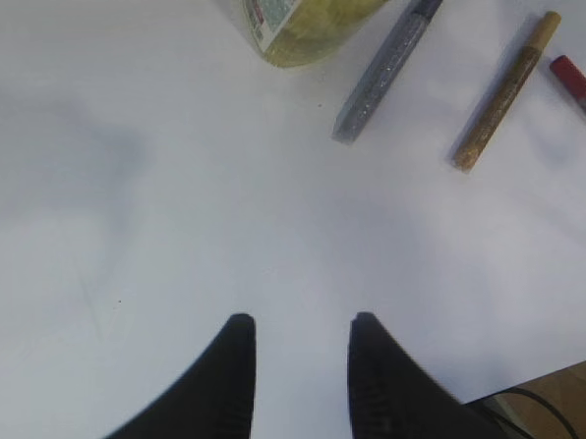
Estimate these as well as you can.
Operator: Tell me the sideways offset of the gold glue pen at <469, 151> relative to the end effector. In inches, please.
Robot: Right by 4.6 in.
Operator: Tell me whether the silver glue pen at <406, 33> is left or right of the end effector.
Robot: Right.
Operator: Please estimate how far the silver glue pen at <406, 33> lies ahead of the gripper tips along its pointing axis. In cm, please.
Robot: Approximately 24.3 cm.
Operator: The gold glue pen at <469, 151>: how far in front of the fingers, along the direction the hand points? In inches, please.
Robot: Approximately 9.2 in.
